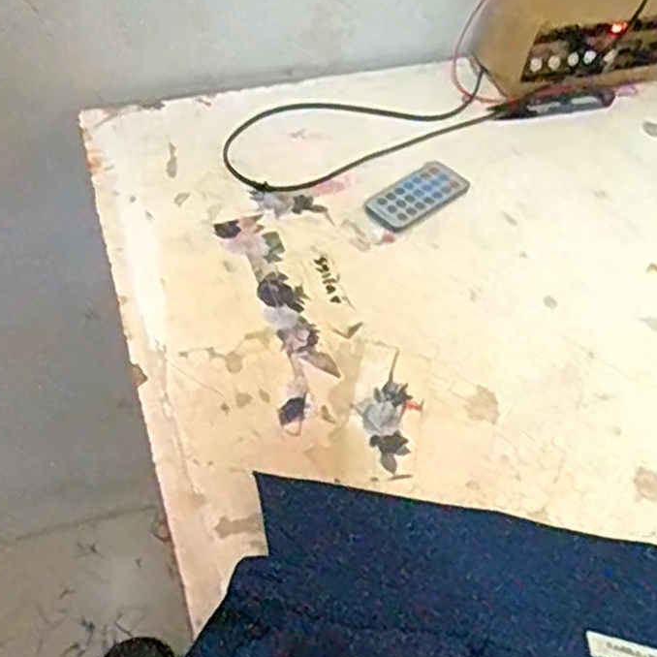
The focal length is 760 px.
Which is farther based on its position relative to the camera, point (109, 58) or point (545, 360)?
point (109, 58)

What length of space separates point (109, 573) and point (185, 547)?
798mm

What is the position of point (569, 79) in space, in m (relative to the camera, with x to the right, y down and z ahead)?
(0.212, -0.220, 0.690)

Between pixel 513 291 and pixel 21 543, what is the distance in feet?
2.953

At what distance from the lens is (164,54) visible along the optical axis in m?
0.643

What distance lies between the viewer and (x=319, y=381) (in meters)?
0.494

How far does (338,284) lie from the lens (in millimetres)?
548

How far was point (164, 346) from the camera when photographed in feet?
1.654

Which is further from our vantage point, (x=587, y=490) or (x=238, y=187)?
(x=238, y=187)

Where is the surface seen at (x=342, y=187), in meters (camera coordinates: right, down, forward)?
(0.011, -0.112, 0.606)

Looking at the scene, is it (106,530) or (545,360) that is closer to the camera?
(545,360)

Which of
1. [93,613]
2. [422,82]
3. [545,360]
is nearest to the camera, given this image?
[545,360]

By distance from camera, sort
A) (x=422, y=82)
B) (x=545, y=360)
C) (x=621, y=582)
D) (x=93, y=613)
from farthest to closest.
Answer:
1. (x=93, y=613)
2. (x=422, y=82)
3. (x=545, y=360)
4. (x=621, y=582)

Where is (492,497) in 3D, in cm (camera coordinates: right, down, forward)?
(9.5, 9.9, 45.5)

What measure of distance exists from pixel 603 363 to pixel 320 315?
19.0 centimetres

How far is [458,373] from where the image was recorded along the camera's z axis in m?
0.507

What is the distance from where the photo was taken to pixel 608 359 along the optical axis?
52.3 centimetres

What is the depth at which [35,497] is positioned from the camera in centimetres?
113.6

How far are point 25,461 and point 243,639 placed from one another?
2.791ft

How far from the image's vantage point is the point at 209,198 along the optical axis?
58.6 centimetres

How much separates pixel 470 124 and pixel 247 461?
37.3 centimetres

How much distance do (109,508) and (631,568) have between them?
0.907 metres

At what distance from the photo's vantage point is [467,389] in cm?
49.9
